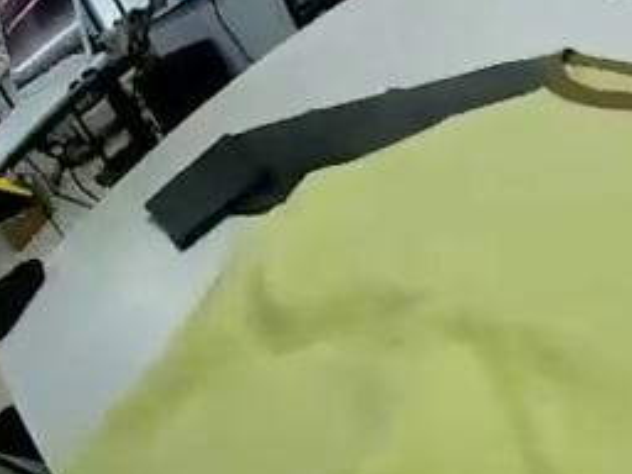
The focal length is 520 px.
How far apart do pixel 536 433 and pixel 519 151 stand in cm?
17.5

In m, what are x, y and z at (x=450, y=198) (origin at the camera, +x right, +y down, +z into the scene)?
(0.073, -0.021, 0.277)

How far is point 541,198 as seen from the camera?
0.245m

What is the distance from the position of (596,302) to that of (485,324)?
47mm

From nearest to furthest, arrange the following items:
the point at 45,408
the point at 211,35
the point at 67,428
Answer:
the point at 67,428, the point at 45,408, the point at 211,35

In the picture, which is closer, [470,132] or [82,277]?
[470,132]

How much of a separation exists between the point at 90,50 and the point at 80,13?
0.166 feet

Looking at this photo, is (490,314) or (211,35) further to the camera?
(211,35)

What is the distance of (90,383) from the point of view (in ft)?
1.042

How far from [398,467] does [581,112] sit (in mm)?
236

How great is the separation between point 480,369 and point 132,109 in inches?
30.81

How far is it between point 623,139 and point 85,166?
430.5 cm

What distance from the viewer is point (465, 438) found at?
172 millimetres

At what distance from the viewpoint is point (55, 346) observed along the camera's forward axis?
381 millimetres

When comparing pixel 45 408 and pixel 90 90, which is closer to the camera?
pixel 45 408

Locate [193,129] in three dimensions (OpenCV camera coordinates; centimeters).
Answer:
(-14.7, -12.6, 59.5)

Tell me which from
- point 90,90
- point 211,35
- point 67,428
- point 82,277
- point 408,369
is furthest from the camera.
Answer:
point 211,35

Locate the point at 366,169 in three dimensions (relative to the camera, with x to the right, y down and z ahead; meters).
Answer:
(0.032, -0.044, 0.337)

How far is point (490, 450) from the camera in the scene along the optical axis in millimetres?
164

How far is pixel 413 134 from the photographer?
34.9 centimetres

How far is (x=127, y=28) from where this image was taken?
4637 millimetres

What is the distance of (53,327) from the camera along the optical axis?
1.340 feet

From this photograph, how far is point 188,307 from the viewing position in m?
0.322
